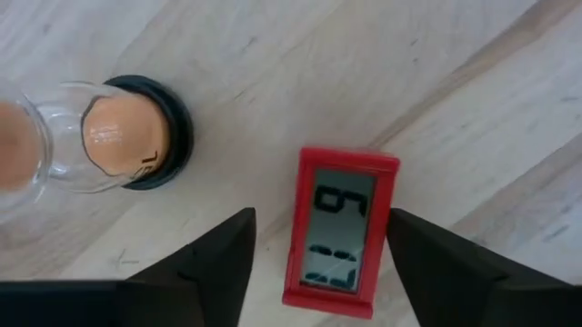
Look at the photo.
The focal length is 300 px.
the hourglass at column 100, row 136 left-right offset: Left by 7.0 centimetres.
